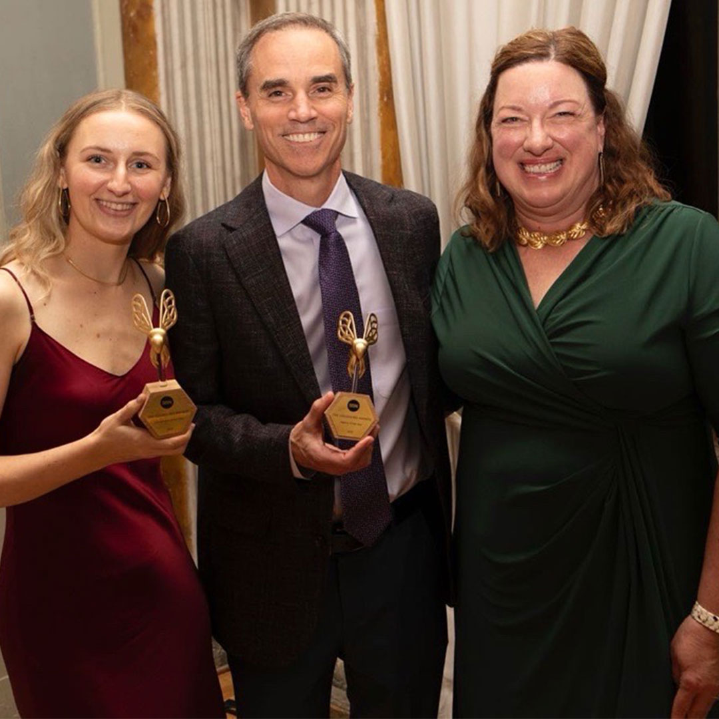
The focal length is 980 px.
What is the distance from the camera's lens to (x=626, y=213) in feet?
6.03

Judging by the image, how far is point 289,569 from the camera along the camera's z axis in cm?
193

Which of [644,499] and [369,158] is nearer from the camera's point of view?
[644,499]

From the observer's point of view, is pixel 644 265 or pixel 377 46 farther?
pixel 377 46

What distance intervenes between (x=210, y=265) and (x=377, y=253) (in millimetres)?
348

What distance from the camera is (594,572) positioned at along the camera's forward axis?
1850 millimetres

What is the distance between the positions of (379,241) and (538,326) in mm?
384

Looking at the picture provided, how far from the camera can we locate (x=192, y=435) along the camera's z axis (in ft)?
6.31

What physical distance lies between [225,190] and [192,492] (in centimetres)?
108

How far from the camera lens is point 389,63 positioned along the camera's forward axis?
3084 millimetres

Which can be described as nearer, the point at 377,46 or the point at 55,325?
the point at 55,325

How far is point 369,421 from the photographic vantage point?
167cm

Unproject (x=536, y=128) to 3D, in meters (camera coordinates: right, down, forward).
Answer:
(0.33, -0.43, 1.83)

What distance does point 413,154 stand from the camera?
3.02 m

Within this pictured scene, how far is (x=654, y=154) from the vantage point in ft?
8.89

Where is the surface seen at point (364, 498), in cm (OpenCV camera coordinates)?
(1, 27, 193)

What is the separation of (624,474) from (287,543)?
0.66 m

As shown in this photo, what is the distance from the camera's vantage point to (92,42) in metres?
3.09

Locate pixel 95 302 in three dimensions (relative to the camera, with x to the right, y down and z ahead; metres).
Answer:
(-0.52, -0.11, 1.91)

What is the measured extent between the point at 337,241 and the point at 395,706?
98 cm

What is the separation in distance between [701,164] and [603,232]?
0.99 meters
